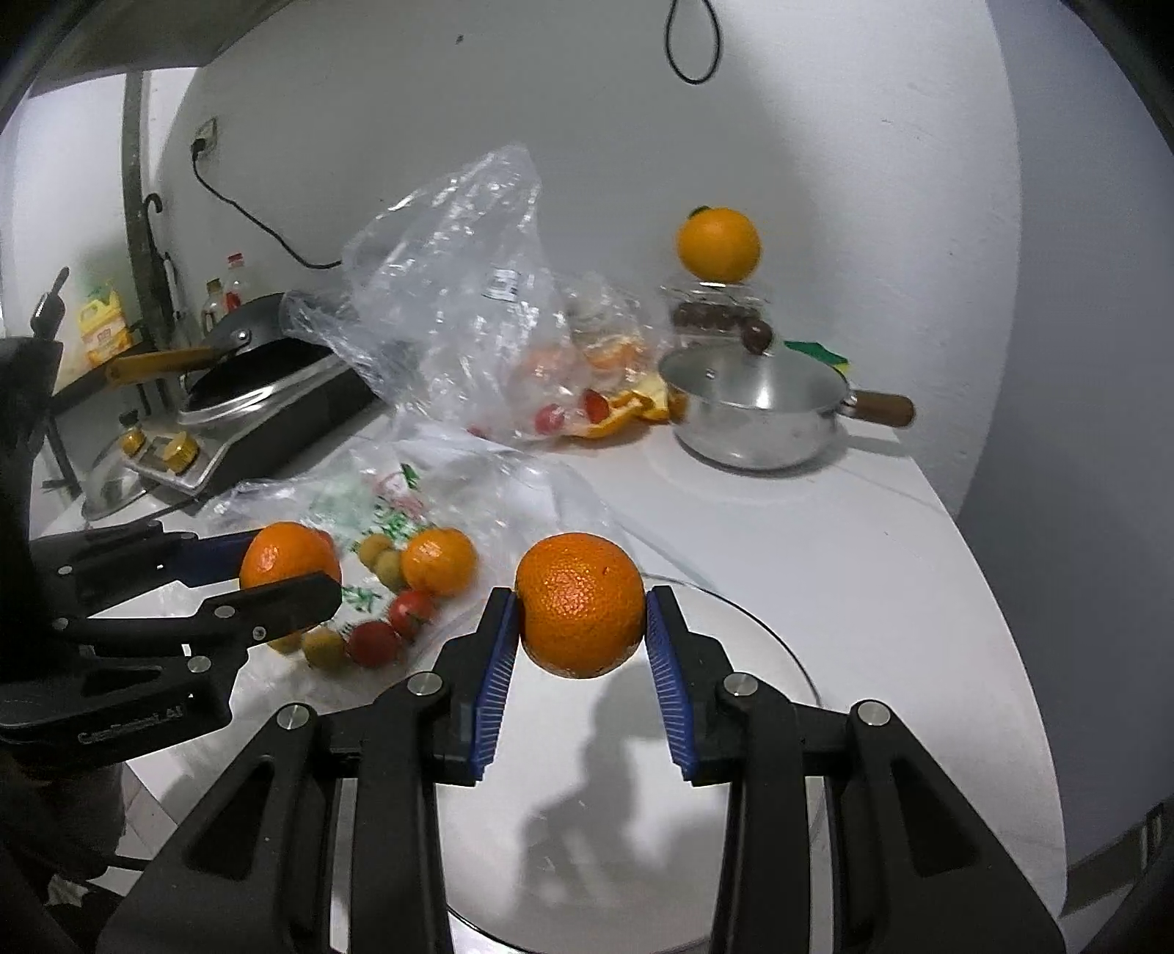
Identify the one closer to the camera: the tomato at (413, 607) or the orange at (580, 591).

the orange

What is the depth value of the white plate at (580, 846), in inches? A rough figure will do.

5 inches

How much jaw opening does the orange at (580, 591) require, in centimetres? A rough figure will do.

3 centimetres

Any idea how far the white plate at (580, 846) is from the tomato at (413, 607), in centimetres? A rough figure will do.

15 centimetres

